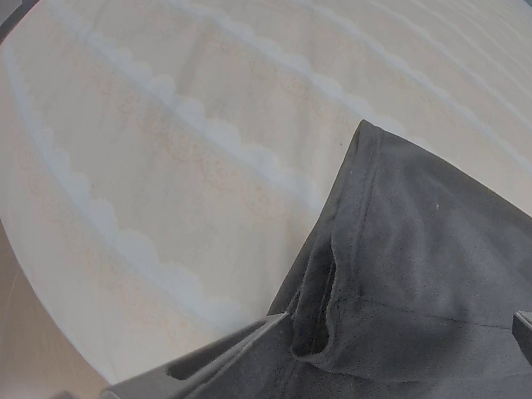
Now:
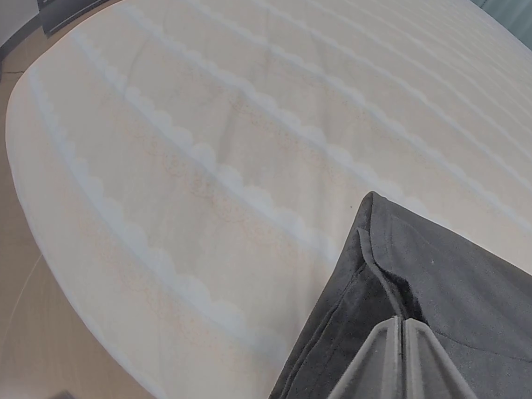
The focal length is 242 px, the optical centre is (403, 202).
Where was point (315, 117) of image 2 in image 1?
[299, 45]
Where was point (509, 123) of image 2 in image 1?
[520, 74]
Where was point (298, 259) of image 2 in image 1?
[271, 207]
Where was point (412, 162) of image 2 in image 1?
[415, 99]
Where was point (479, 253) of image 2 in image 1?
[497, 206]
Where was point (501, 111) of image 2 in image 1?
[511, 61]
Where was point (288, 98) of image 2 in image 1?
[267, 26]
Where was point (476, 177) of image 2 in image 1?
[489, 123]
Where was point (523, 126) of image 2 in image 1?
out of view
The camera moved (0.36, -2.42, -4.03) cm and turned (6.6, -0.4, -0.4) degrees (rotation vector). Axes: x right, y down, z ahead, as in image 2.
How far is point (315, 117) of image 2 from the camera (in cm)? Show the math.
Same point in image 1: (299, 45)
Lens distortion: too large to triangulate
Depth ~ 21.5 cm
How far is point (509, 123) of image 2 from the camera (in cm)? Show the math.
Same point in image 1: (520, 74)
Lens distortion: too large to triangulate
Depth ~ 40.2 cm
